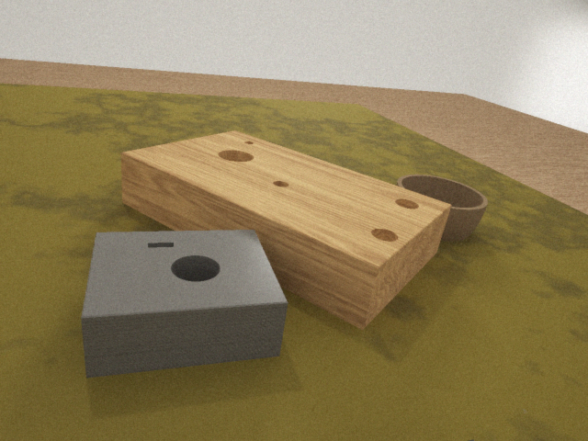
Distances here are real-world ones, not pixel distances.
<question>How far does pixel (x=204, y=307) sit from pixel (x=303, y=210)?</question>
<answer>About 4.0 inches</answer>
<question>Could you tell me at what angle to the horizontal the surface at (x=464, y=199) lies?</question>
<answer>About 84 deg</answer>
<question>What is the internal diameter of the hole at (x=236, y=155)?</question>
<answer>About 1.1 inches</answer>
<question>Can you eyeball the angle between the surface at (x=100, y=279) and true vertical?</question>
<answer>About 90 deg</answer>
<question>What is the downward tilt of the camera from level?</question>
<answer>About 26 deg</answer>
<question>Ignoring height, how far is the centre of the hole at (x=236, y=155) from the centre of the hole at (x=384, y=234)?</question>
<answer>About 5.7 inches</answer>
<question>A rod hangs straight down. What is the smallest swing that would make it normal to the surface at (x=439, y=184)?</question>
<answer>About 87 deg</answer>
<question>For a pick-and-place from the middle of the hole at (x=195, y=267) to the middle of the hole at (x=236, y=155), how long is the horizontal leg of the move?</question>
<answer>About 5.9 inches</answer>
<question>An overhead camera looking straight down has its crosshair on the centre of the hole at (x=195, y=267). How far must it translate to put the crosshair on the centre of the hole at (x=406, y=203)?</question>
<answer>About 6.2 inches</answer>
